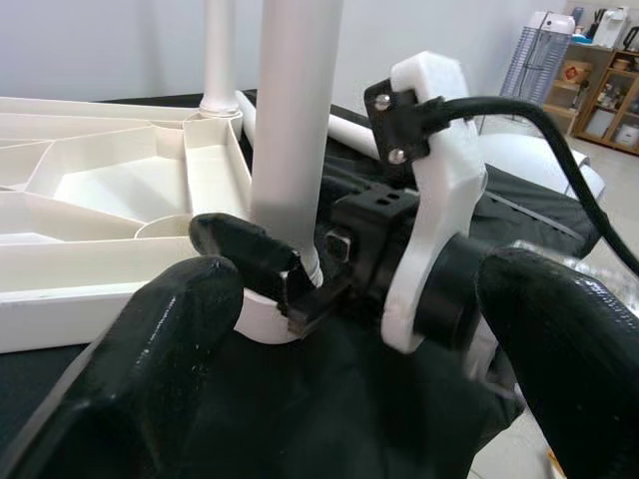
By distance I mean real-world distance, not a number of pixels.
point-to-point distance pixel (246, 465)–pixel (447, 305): 11 cm
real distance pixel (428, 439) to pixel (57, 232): 26 cm
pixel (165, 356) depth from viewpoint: 6 cm
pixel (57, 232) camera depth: 26 cm
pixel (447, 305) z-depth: 15 cm
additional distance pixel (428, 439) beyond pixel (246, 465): 3 cm
